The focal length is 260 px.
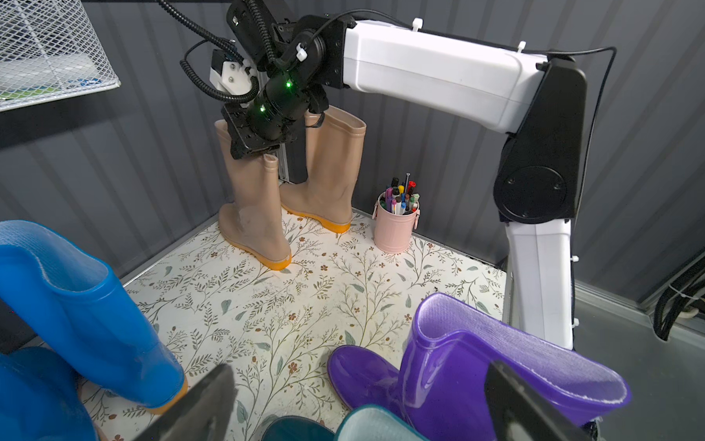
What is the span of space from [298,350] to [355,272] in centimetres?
19.8

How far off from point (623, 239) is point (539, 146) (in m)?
0.51

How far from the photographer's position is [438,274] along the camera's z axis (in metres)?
0.61

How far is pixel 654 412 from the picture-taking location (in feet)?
1.41

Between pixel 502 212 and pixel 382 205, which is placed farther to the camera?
pixel 382 205

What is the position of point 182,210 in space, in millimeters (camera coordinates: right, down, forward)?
(-415, -23, 654)

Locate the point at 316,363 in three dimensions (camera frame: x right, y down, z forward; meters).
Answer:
(-0.061, 0.231, 0.453)

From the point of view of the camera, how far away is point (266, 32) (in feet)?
1.01

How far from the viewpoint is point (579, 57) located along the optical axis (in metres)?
0.42

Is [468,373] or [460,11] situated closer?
[468,373]

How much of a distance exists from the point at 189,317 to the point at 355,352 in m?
0.32

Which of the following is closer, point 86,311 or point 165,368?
point 86,311

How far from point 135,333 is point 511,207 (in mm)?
405

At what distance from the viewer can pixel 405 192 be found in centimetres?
58.2

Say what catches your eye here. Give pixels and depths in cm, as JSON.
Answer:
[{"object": "beige boot", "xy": [254, 209], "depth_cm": 49.0}]

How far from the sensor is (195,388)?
0.261ft

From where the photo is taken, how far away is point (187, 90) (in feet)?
1.88

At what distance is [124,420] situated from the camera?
1.253ft
